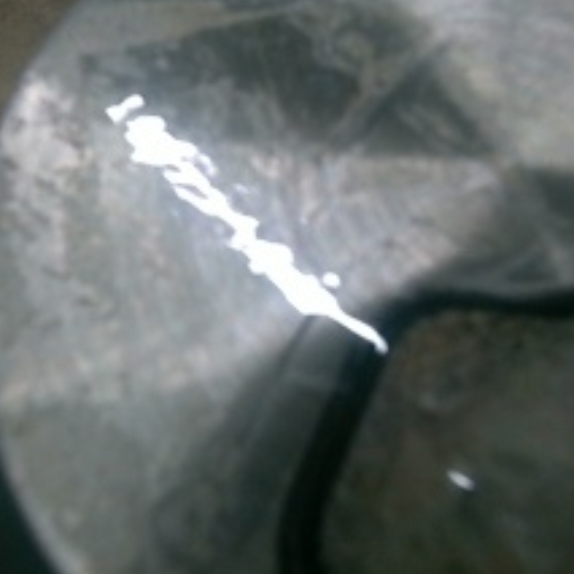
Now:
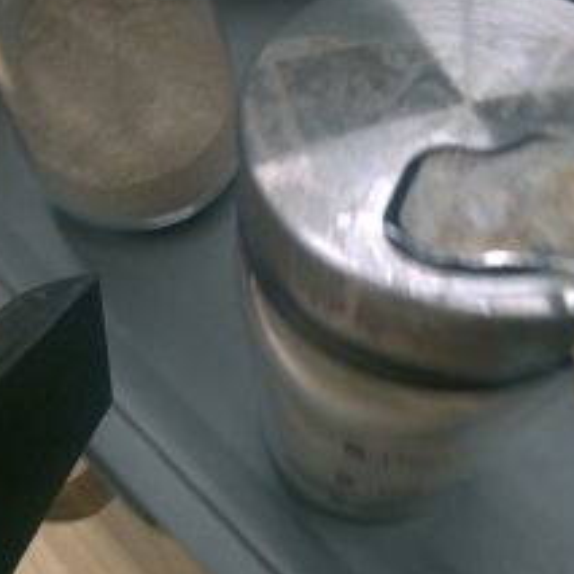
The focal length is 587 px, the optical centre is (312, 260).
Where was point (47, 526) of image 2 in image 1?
hidden
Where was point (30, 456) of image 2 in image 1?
on the gripper
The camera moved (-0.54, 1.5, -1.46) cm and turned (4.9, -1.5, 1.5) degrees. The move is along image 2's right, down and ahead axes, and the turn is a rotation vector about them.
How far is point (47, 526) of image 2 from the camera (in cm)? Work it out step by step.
Match in image 1: hidden, so can't triangulate
Depth: about 24.2 cm
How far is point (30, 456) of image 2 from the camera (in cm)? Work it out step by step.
Match in image 1: it moves with the camera, so can't triangulate
Depth: about 7.2 cm
